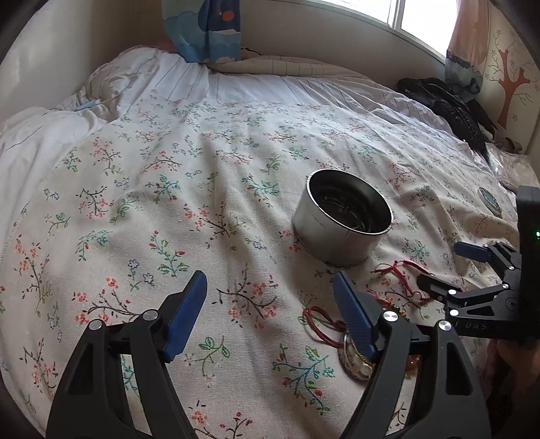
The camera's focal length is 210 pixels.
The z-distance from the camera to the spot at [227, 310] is 0.152 m.
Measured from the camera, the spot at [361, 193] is 0.227 m away.
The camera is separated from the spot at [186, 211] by 0.211 m.
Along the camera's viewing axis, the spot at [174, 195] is 0.215 m out.
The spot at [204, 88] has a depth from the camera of 0.507 m.
